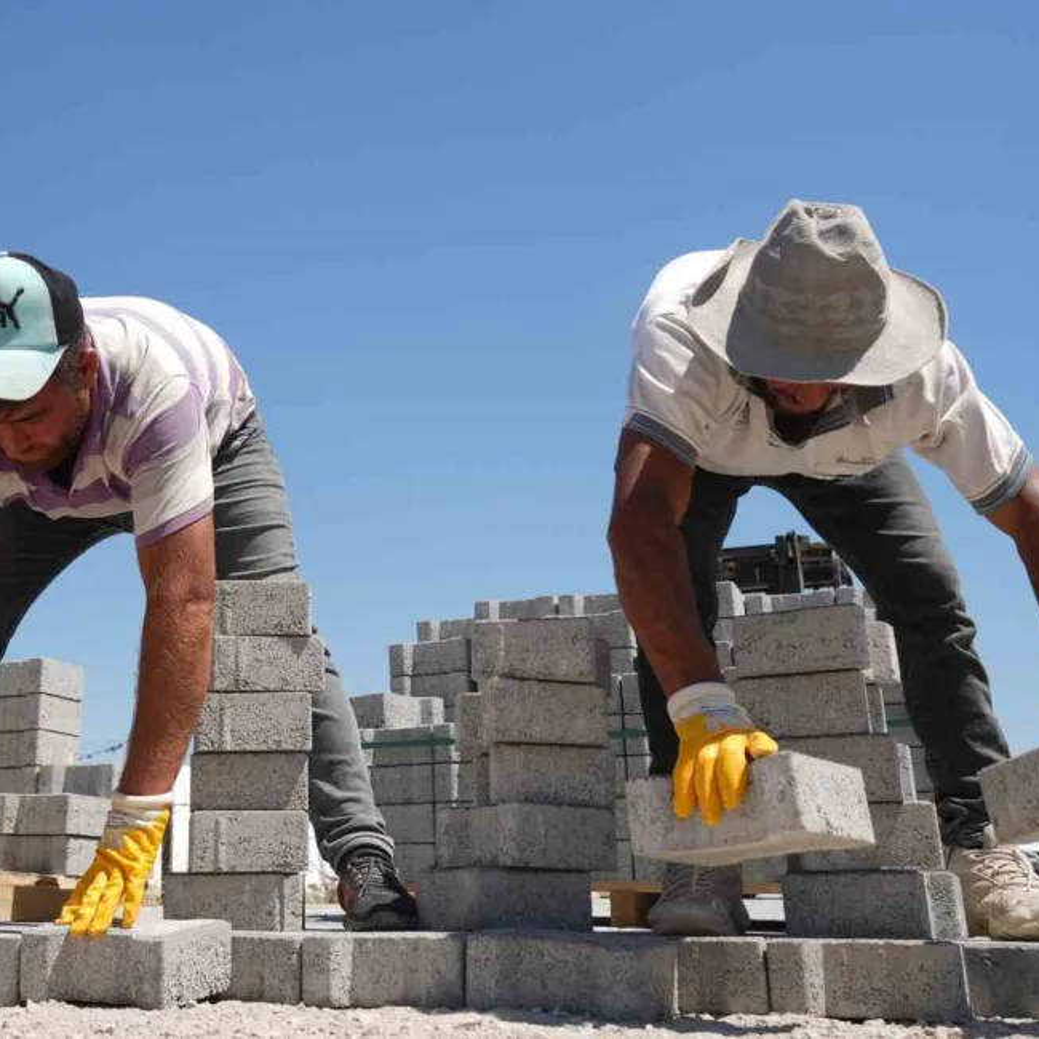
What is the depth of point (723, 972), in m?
3.350
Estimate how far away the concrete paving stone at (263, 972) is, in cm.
356.8
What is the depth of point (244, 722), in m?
4.105
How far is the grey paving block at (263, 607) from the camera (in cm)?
414.1
